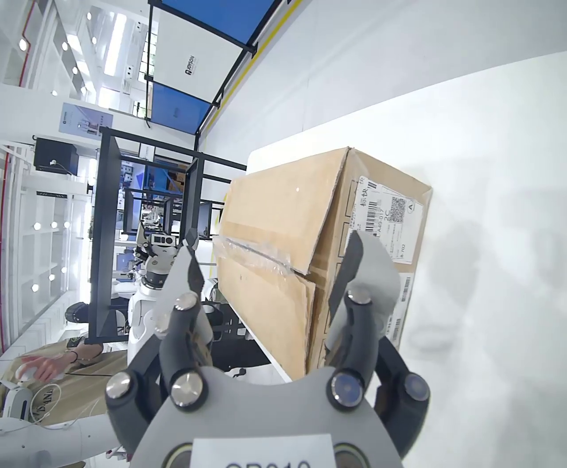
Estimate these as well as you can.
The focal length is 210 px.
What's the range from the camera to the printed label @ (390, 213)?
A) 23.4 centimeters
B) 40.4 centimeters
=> A
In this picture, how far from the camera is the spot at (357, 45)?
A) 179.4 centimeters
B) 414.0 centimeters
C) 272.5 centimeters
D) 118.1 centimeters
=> D
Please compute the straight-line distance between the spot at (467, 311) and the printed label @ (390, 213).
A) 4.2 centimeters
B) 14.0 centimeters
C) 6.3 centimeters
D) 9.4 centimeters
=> B
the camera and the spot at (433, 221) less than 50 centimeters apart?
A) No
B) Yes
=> B
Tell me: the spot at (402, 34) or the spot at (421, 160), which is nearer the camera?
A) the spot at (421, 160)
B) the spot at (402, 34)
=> A
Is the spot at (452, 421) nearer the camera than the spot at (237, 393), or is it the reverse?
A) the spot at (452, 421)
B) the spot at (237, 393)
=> B
